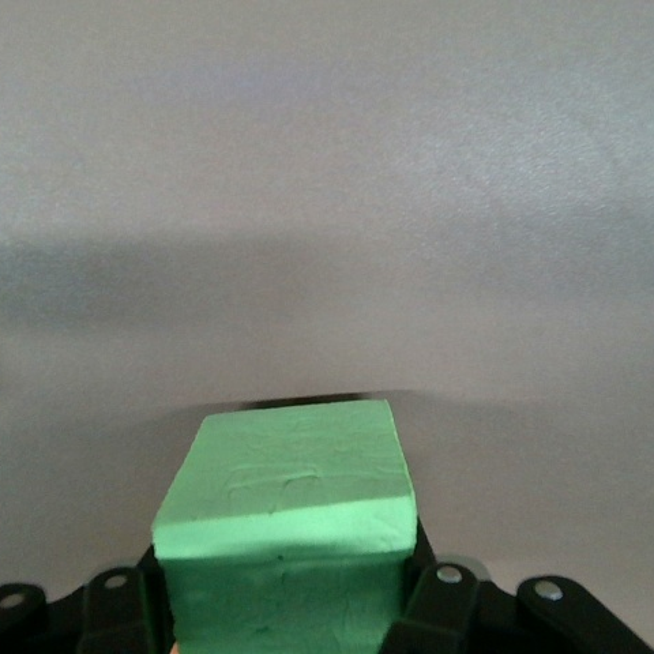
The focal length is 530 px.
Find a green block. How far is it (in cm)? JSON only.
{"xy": [284, 527], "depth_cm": 11.8}
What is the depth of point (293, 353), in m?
0.182
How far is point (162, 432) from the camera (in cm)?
18.7
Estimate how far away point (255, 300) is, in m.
0.178
